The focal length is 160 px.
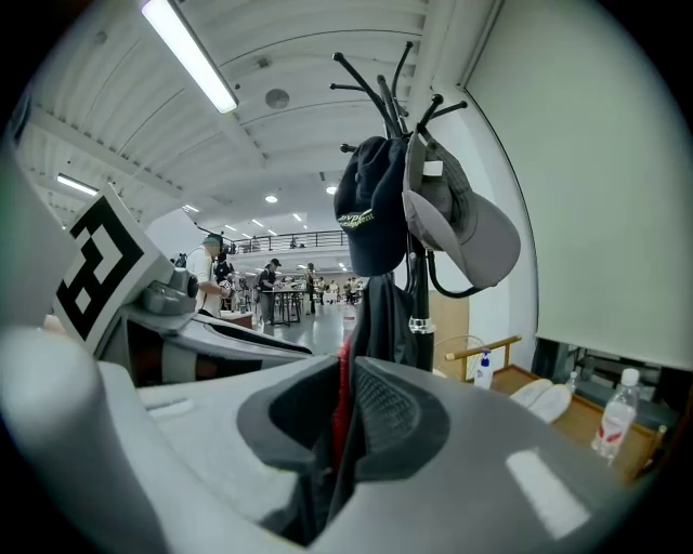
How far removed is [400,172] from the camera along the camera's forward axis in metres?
0.230

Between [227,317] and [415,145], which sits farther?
[227,317]

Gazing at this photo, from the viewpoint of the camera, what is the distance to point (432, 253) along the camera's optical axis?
0.268 m

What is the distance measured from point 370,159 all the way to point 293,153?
2.347m

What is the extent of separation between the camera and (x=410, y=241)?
0.266 metres

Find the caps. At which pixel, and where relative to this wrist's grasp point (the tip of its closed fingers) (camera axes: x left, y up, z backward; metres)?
(374, 218), offset (-0.048, 0.144, -0.140)

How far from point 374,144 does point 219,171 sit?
2.965 meters

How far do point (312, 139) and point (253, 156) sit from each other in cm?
79.4

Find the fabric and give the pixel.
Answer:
(374, 315)

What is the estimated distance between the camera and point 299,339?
2.366 metres

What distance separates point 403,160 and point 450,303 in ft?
3.919

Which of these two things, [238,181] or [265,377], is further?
[238,181]

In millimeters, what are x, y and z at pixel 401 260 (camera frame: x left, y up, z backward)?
(-94, 28, -280)

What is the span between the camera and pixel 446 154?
22.8cm

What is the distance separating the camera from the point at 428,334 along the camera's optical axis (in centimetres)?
25.4

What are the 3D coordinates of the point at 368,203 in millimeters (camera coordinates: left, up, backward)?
(-36, 126, -270)

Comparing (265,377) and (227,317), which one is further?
(227,317)

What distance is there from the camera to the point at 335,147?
73.60 inches

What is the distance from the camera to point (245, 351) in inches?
3.06
